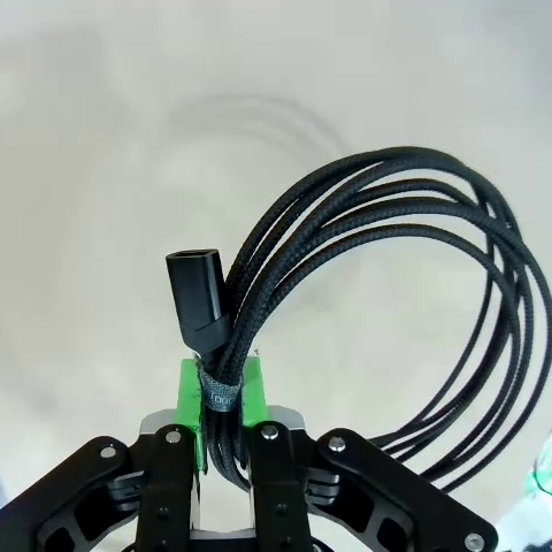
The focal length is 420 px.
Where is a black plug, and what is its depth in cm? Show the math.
Pixel: (196, 297)
Edge pixels: (191, 250), (212, 358)
Size in the image = √((212 - 191)² + (358 - 250)²) = 110 px
Real size ≈ 3.6 cm
Distance from the camera = focal length · real size / size in the image = 420 · 3.6 / 110 = 13.7 cm
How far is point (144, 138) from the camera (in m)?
0.263
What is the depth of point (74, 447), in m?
0.366
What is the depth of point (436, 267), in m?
0.277
